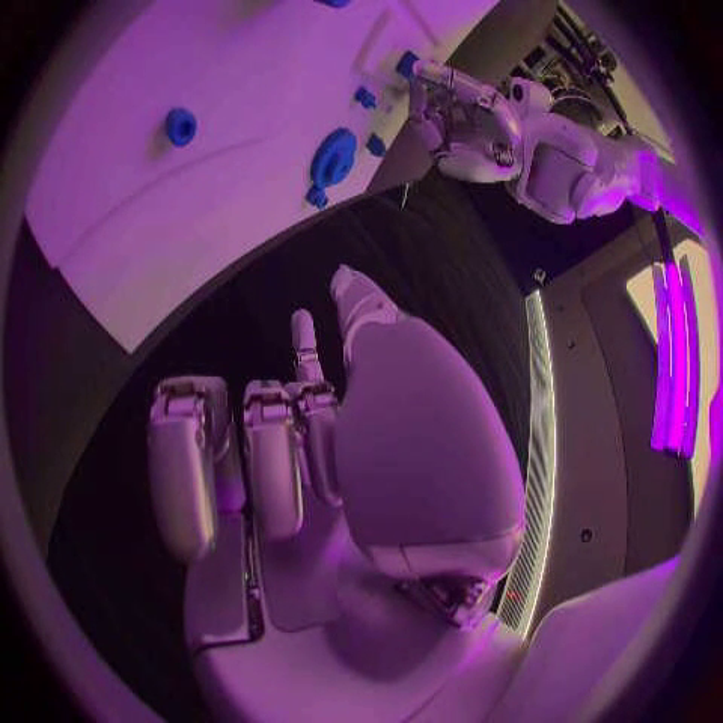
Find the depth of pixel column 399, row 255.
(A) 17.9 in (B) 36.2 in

(B)

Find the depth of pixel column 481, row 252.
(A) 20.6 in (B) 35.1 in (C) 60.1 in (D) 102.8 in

(C)

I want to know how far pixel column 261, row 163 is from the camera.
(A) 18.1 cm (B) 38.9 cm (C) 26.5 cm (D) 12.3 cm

(D)

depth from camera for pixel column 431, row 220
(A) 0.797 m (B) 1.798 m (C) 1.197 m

(C)

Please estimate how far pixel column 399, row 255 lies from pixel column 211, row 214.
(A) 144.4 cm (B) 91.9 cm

(B)

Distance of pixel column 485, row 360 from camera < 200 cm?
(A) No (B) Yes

(B)

